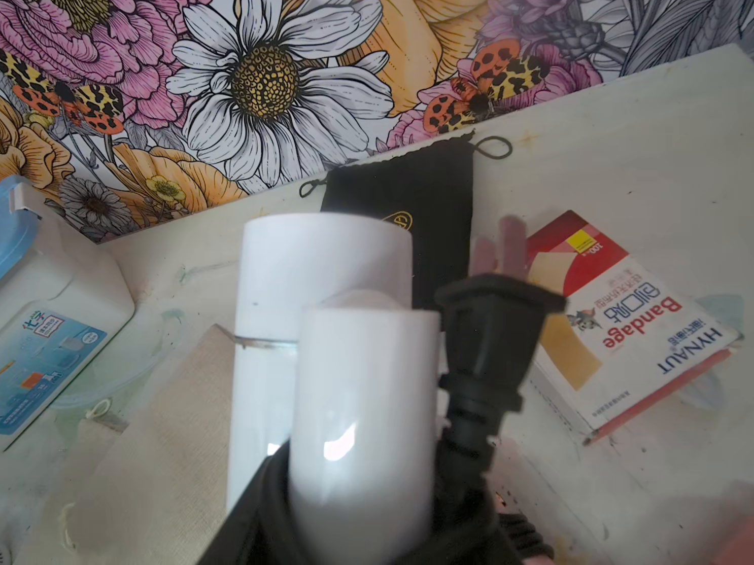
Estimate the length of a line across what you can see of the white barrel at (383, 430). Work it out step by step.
Physical size ≈ 3.0 cm
Opposite edges: (293, 425), (435, 433)
Size in pixels = √((435 - 293)² + (433 - 425)²) = 142 px
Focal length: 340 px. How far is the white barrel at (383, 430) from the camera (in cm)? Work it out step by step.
Depth = focal length · physical size / size in pixels = 340 · 3.0 / 142 = 7.2 cm
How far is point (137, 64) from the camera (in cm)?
43.4
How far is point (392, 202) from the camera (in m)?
0.410
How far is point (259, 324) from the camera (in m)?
0.089
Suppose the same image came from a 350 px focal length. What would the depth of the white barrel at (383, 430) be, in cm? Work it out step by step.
Depth = focal length · physical size / size in pixels = 350 · 3.0 / 142 = 7.4 cm
